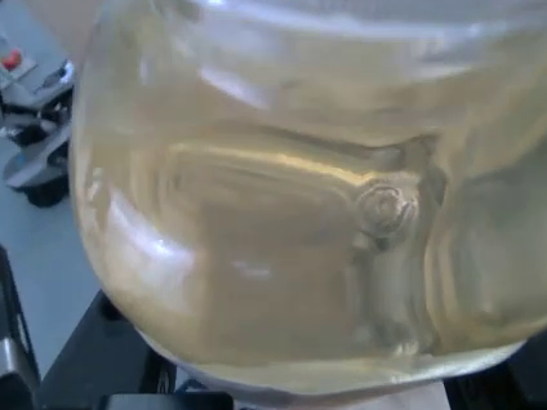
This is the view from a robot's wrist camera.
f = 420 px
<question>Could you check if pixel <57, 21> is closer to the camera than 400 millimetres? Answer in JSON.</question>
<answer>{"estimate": false}</answer>
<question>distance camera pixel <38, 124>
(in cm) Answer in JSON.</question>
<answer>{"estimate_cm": 171.4}</answer>
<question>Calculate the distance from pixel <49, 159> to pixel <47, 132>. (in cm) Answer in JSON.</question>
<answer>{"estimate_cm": 17.1}</answer>
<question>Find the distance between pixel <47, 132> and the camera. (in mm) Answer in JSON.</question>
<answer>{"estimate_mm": 1734}</answer>
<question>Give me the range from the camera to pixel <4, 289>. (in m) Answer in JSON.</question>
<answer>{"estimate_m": 0.535}</answer>
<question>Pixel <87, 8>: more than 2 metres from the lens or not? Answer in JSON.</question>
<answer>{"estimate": false}</answer>
